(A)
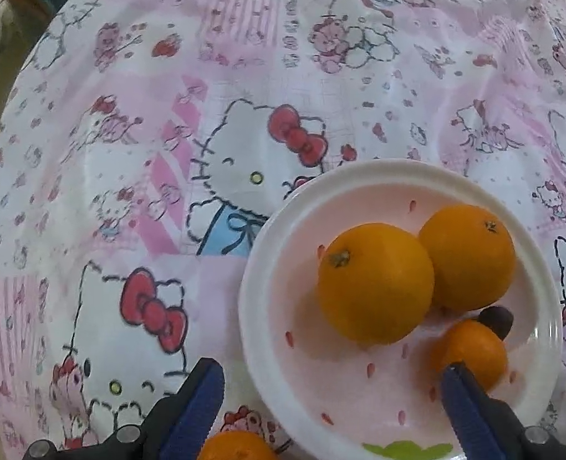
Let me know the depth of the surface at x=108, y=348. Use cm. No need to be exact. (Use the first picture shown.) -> ~16 cm
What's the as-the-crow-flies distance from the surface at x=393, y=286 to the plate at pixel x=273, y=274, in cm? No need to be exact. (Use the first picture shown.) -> ~7 cm
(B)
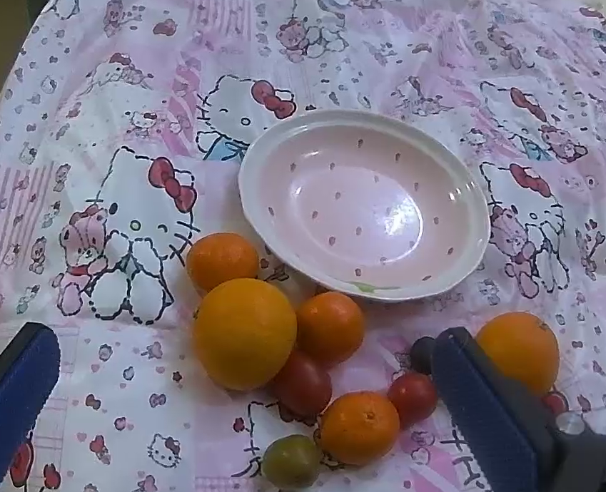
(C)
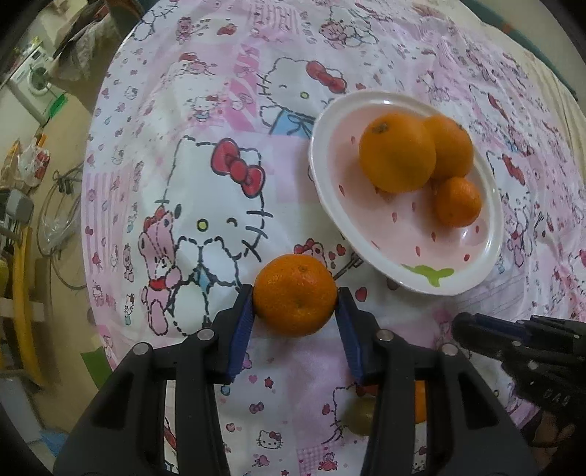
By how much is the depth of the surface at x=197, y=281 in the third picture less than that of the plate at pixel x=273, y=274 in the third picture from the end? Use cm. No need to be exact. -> 6 cm
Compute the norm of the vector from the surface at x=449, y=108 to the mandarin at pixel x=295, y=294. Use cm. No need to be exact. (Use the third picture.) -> ~30 cm
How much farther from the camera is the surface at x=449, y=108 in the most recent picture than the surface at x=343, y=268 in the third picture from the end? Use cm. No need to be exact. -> 5 cm
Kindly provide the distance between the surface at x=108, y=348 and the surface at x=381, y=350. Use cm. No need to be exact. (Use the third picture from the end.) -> ~15 cm
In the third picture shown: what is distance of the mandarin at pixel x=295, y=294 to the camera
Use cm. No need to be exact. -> ~10 cm
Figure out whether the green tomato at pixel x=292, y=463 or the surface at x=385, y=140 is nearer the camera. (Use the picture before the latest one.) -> the green tomato at pixel x=292, y=463
